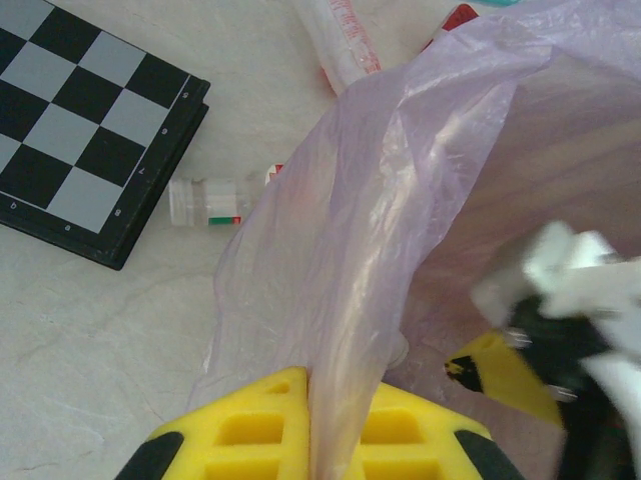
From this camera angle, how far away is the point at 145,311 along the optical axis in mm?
334

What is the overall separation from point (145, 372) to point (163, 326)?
0.039 m

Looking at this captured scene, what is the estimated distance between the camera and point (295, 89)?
1.380ft

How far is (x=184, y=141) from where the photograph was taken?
0.364m

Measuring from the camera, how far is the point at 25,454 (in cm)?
29.0

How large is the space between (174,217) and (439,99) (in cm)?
27.5

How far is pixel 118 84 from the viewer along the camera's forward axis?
327 millimetres

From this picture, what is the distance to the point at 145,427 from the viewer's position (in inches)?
12.43

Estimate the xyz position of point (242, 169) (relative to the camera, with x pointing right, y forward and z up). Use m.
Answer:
(-0.070, 0.385, 0.070)

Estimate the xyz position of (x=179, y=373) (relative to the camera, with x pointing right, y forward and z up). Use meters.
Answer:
(-0.114, 0.331, -0.112)

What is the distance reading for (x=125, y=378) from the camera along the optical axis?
31.9 cm

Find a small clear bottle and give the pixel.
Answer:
(211,198)

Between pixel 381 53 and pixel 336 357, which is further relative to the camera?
pixel 381 53

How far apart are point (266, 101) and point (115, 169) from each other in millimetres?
170

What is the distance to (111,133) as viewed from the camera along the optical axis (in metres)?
0.318

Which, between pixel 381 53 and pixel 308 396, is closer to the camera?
pixel 308 396

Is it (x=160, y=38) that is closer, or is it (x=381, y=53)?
(x=160, y=38)

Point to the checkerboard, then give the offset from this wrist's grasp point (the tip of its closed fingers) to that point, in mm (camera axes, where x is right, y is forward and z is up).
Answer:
[81, 140], offset (-186, 217, 115)

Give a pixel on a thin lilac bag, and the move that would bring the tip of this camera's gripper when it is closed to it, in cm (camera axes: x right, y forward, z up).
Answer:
[381,200], offset (1.2, -1.7, 4.3)

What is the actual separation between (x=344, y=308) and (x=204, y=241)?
12.17 inches
